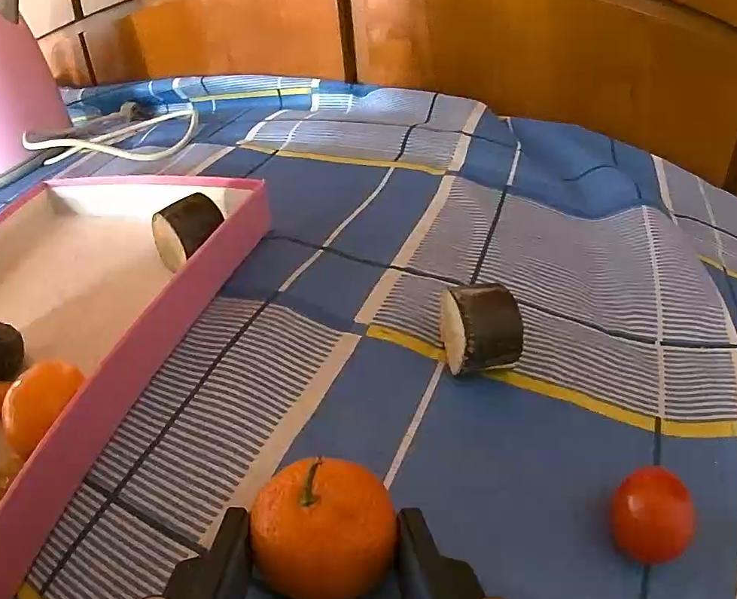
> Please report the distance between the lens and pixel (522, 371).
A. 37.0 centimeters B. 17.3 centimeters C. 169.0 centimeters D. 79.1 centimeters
B.
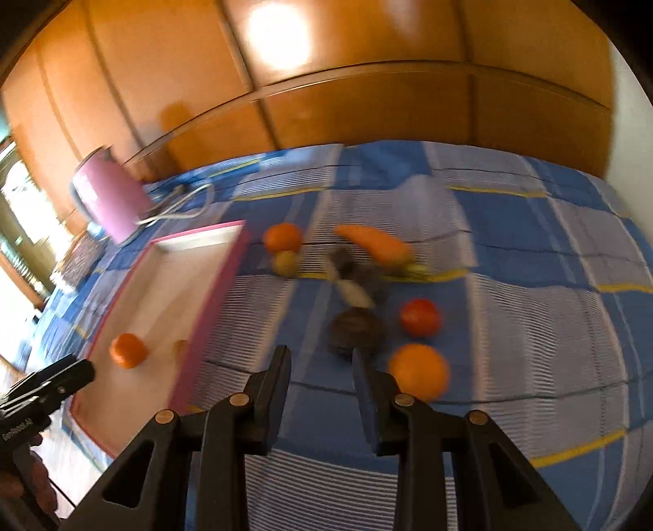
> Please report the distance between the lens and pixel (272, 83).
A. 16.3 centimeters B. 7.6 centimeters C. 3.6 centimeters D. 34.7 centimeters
D.
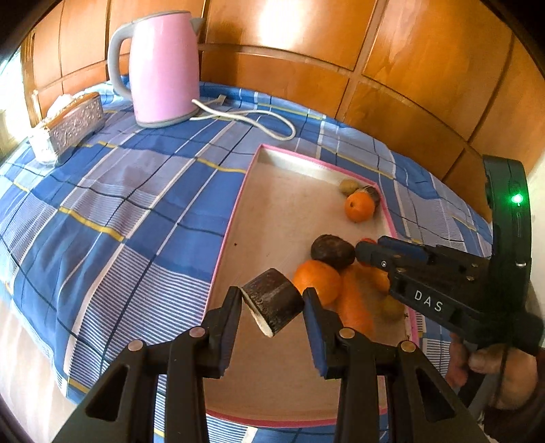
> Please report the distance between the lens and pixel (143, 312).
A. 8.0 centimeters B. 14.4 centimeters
B.
